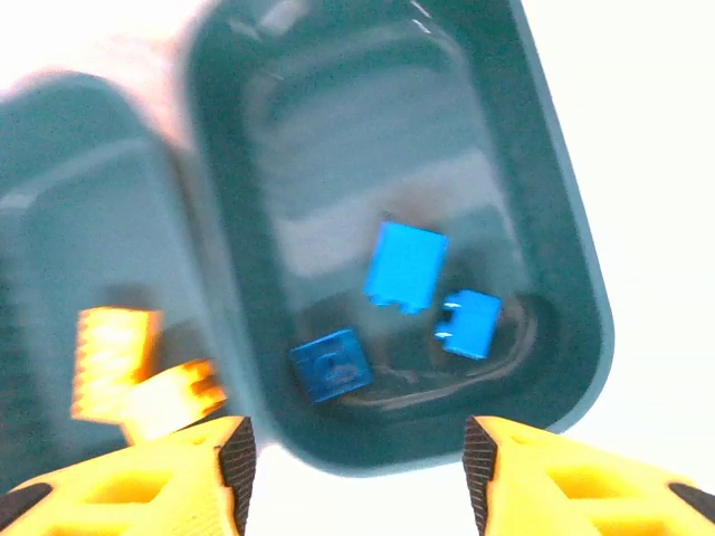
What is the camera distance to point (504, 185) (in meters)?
0.251

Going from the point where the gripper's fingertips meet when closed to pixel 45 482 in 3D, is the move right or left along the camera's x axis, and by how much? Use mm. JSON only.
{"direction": "left", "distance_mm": 46}

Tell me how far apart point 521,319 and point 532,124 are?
10.6cm

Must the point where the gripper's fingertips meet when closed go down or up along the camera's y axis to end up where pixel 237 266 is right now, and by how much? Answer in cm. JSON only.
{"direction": "up", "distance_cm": 3.8}

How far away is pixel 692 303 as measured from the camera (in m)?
0.242

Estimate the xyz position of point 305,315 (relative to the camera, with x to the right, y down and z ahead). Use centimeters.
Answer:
(-3.1, 2.6, 26.4)

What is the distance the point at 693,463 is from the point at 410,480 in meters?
0.154

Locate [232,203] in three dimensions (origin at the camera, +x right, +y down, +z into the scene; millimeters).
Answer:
(-65, -36, 229)

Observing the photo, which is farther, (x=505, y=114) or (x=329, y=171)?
(x=329, y=171)

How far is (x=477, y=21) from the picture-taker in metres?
0.226

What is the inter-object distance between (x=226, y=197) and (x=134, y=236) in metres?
0.099

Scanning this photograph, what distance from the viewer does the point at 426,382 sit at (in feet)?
0.833

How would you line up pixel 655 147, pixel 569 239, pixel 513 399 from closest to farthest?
pixel 569 239 < pixel 513 399 < pixel 655 147

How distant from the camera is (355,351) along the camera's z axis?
0.787 feet

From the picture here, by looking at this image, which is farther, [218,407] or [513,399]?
[218,407]

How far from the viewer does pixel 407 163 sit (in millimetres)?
262

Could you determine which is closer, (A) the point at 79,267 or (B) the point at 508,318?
(B) the point at 508,318

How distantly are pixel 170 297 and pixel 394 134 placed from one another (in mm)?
173

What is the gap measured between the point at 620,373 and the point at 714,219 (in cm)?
10.0

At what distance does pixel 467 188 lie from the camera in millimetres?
257

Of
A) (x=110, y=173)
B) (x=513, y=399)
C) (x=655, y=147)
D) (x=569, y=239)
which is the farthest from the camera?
(x=110, y=173)

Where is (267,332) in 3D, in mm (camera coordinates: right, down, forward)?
(-47, 31, 228)

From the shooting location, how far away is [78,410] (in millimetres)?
281

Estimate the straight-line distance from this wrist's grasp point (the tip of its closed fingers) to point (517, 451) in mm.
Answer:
33

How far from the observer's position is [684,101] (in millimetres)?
247

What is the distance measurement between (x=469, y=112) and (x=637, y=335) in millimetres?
159

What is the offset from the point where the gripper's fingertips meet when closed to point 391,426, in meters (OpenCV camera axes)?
(0.018, 0.048, 0.146)
